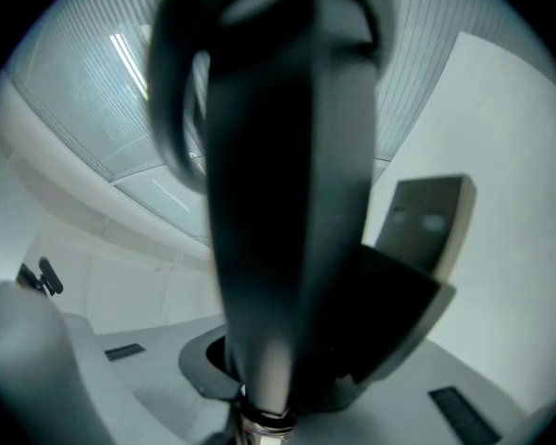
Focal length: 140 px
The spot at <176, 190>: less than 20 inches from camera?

no

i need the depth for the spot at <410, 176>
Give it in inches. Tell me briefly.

About 11.9 inches from the camera.

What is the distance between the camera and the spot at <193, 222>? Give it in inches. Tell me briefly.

Around 49.5 inches.

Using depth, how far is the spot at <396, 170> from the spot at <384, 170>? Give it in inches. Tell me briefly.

roughly 2.1 inches

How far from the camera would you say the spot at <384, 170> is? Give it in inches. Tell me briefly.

16.7 inches from the camera.

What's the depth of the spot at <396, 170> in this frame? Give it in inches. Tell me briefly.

Depth: 14.7 inches.

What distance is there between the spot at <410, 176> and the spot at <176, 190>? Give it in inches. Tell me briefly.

About 44.5 inches.

